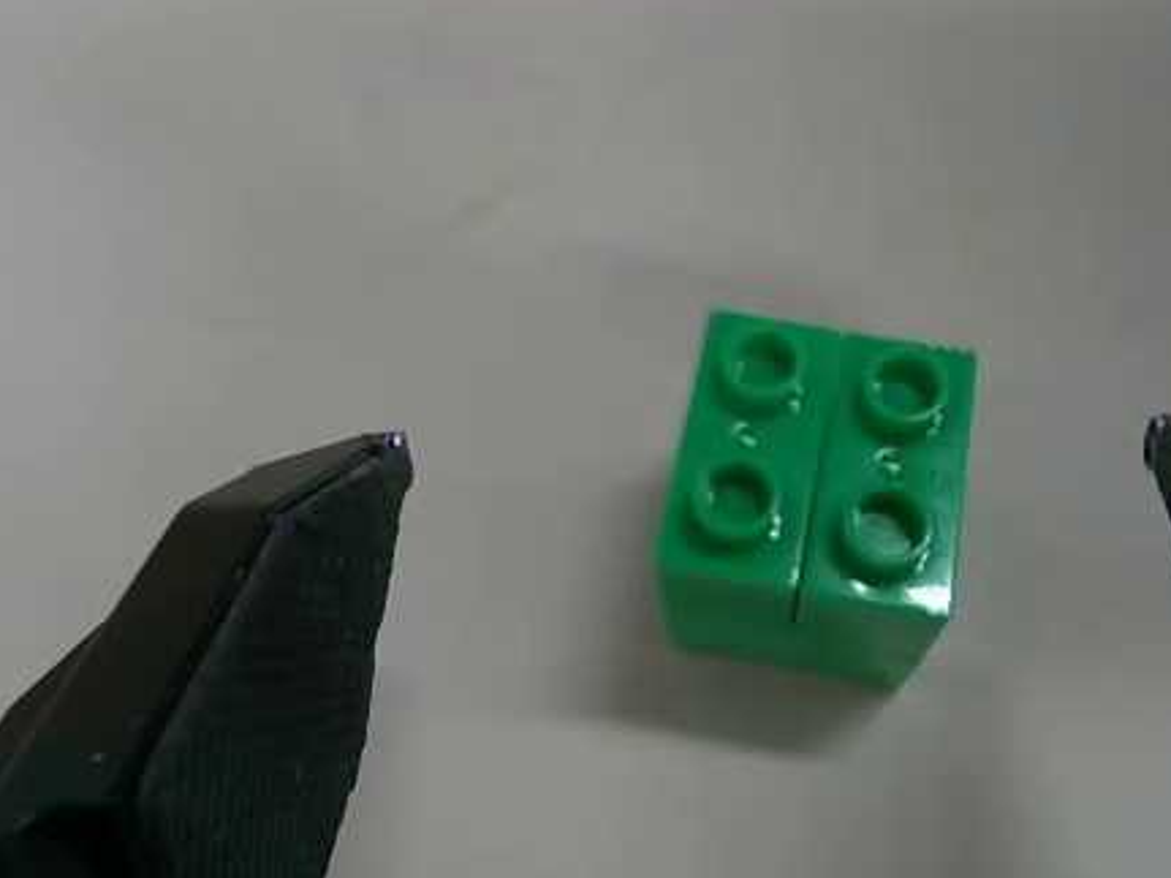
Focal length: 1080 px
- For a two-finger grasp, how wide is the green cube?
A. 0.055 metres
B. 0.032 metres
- B. 0.032 metres
